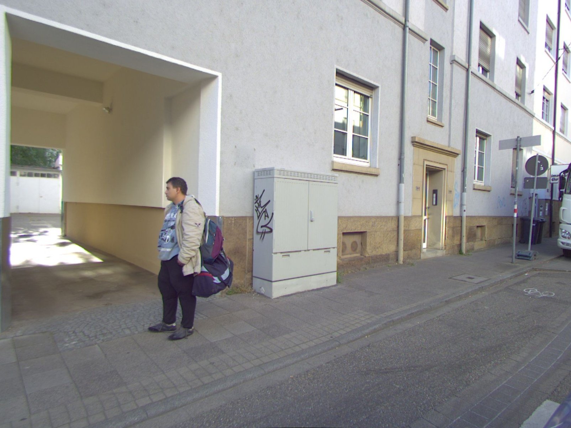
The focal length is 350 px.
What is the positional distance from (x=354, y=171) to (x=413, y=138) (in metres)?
2.44

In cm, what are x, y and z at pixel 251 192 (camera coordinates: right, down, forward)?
(-53, -33, 555)

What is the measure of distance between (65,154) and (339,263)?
10943 millimetres

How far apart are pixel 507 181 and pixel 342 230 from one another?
382 inches

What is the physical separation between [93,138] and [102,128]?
96 centimetres

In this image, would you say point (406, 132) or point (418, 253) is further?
point (418, 253)

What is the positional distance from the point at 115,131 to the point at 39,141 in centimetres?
589

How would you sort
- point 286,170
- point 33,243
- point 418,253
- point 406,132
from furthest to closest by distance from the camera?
point 33,243
point 418,253
point 406,132
point 286,170

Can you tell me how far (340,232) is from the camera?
685cm

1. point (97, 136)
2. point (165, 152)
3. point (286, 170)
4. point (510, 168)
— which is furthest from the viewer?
point (510, 168)

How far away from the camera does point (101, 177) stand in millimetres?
9328

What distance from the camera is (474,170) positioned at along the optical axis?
11.0 m

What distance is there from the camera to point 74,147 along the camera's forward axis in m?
11.7

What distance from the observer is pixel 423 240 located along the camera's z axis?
1048cm

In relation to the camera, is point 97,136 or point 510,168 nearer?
point 97,136

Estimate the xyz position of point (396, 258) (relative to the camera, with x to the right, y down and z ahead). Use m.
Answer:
(2.60, 1.00, 8.17)

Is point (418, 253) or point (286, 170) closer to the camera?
point (286, 170)

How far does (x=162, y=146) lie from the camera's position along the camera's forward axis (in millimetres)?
6319

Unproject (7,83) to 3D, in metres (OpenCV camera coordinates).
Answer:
(-2.78, -1.26, 3.69)

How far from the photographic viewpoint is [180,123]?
606 centimetres

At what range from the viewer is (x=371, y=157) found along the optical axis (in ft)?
25.4

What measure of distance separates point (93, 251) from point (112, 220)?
0.90 meters

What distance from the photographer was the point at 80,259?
785 centimetres
